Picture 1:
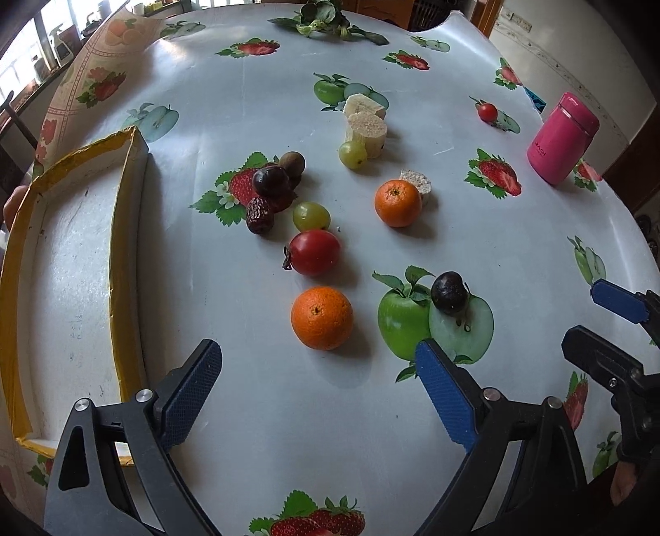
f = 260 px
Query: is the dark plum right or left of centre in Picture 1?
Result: Right.
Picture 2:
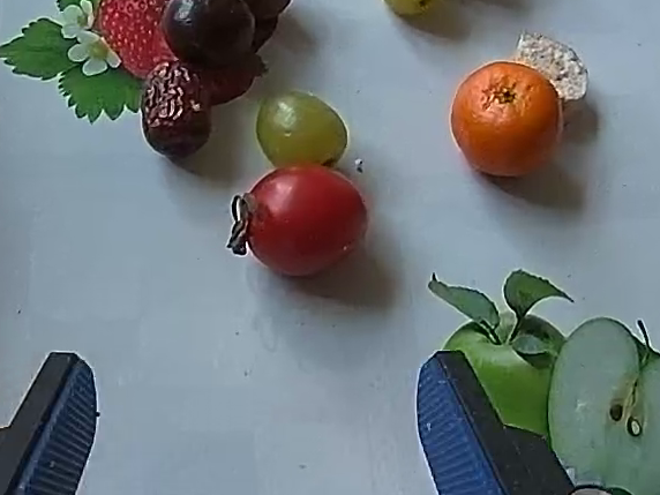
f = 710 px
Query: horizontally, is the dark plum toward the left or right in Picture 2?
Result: Left.
